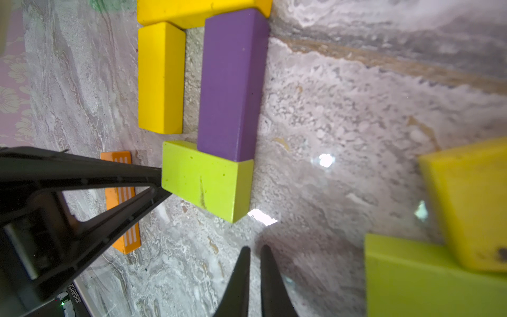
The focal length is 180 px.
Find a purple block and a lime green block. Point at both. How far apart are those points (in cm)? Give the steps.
Purple block: at (236, 32), depth: about 7.6 cm
Lime green block: at (212, 181), depth: about 9.3 cm
Offset across the image: about 6.3 cm
Depth offset = 9.3 - 7.6 = 1.7 cm
Total distance = sqrt(offset across the image^2 + depth offset^2) = sqrt(6.3^2 + 1.7^2) = 6.5 cm
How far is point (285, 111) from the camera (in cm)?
8.4
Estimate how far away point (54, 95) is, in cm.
27.2
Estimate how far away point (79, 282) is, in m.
0.31
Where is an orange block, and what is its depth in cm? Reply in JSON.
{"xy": [127, 243], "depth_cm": 16.3}
